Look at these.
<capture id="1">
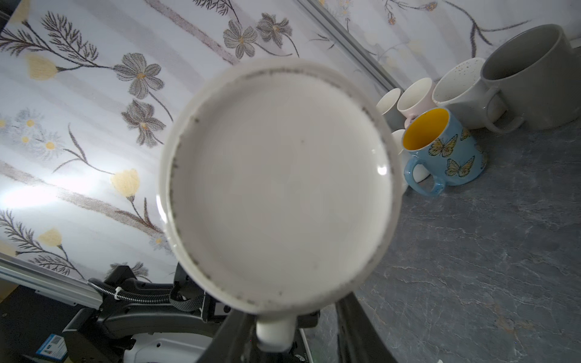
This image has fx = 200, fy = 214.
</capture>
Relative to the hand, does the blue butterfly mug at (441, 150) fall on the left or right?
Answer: right
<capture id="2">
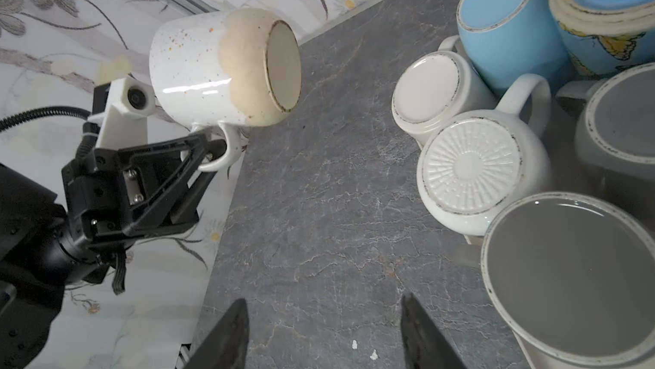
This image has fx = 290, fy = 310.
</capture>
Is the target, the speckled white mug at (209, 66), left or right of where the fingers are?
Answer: left
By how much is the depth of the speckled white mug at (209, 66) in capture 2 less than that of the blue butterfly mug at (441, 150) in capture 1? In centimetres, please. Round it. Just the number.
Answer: 12
